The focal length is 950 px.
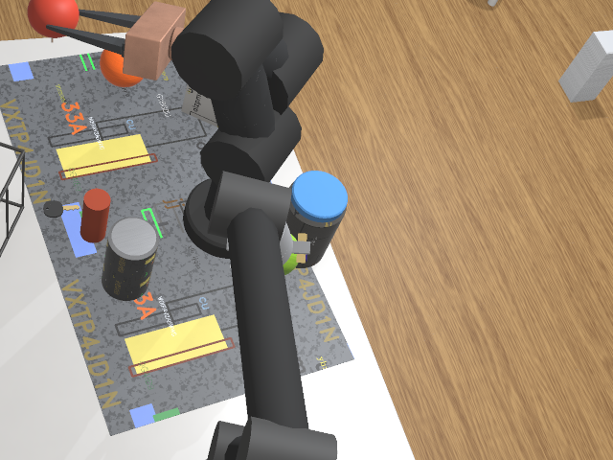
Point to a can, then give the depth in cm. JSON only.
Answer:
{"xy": [129, 258], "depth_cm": 122.4}

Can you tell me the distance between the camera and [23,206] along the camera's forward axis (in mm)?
1356

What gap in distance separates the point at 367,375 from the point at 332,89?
1564 millimetres

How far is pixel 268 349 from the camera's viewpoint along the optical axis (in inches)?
34.78

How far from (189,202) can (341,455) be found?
0.42 meters

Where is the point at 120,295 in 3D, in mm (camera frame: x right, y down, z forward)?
(-256, 90, 1305)

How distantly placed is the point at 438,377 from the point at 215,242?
1.15 meters

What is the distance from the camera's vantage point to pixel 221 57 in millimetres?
1102

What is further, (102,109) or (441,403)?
(441,403)

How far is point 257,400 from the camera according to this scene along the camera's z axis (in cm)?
85.4

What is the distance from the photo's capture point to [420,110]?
2839 mm

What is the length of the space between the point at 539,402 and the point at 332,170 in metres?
0.82

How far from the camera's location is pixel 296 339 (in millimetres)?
1359

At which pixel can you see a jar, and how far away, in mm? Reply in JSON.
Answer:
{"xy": [316, 211], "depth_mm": 1313}

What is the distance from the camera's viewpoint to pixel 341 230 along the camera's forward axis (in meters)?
2.53

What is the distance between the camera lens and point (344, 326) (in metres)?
1.39

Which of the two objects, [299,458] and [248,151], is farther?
[248,151]

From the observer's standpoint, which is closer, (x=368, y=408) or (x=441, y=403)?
(x=368, y=408)

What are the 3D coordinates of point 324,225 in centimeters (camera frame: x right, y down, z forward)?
(2.5, -0.6, 132.6)
